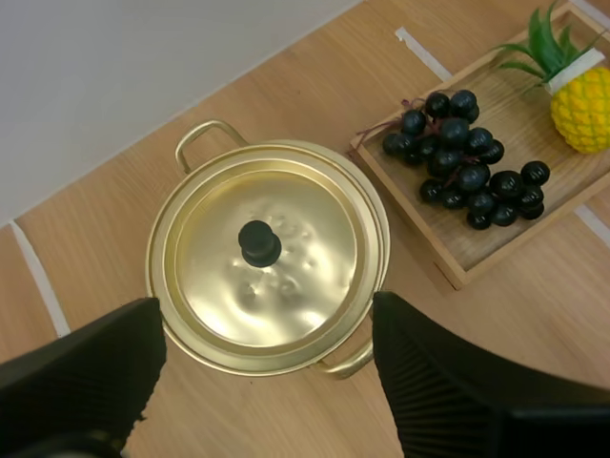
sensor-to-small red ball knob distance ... not in frame
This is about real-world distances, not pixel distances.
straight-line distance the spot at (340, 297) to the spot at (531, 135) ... 9.5 inches
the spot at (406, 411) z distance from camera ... 3.5 inches
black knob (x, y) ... (258, 242)
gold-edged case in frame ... N
